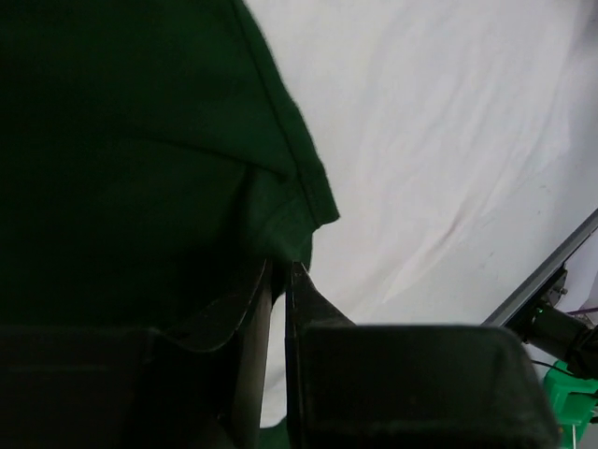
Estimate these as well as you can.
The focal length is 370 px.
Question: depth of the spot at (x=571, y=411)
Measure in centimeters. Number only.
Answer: 79.1

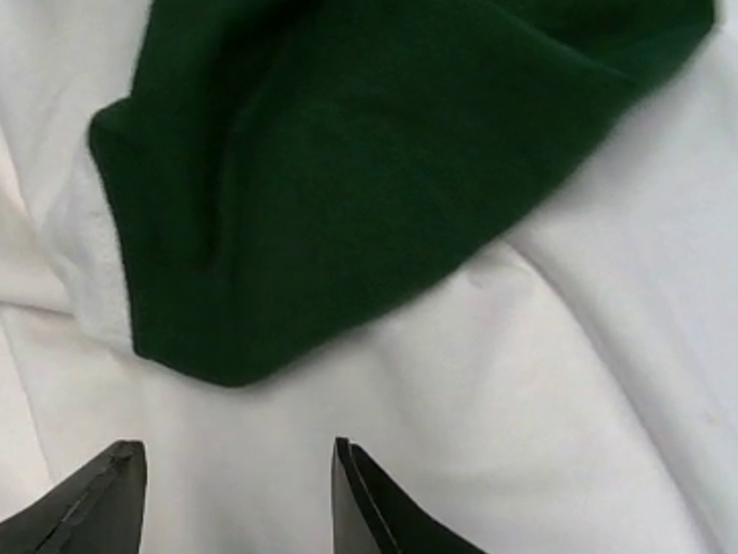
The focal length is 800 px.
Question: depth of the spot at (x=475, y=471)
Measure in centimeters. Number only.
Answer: 22.5

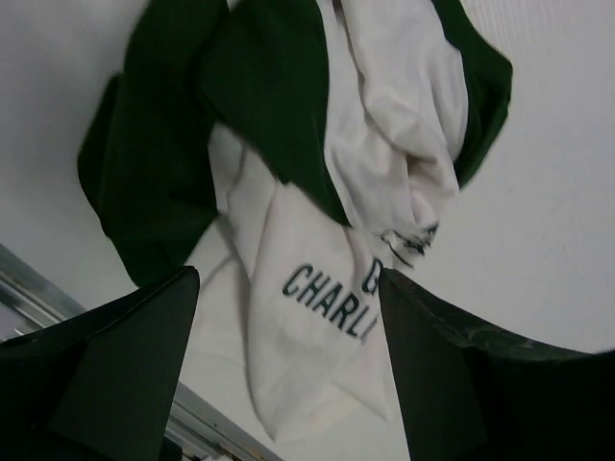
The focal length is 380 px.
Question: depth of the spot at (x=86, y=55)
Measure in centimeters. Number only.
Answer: 21.5

